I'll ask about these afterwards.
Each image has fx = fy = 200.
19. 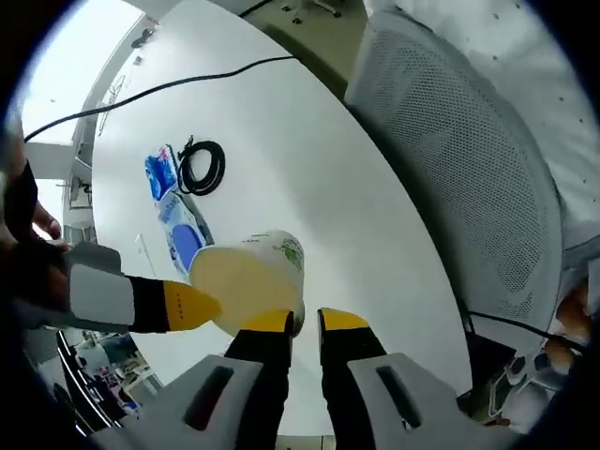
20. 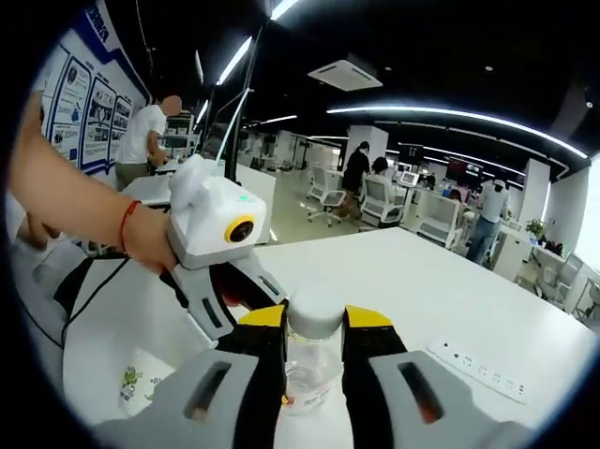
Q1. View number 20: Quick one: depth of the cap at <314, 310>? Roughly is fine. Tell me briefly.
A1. About 98 millimeters.

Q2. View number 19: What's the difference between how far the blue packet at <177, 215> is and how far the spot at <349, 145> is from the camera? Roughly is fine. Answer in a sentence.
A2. The blue packet at <177, 215> is 81 millimeters farther back.

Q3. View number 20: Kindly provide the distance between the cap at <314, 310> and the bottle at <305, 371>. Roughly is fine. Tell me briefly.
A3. About 186 millimeters, straight-line.

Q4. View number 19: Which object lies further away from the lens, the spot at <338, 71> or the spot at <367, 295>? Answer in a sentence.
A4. The spot at <338, 71>, it's more distant.

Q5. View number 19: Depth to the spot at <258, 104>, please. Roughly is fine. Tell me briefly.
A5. Somewhere near 290 millimeters.

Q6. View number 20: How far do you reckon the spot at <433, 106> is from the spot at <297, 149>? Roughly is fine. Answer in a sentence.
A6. That's roughly 3614 millimeters.

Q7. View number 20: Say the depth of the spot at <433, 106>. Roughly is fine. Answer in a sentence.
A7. The spot at <433, 106> sits about 3115 millimeters away.

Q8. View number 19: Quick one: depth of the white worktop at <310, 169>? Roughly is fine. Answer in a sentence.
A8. The white worktop at <310, 169> sits about 274 millimeters away.

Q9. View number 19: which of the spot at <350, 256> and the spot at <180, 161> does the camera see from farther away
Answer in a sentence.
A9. The spot at <180, 161> lies farther out.

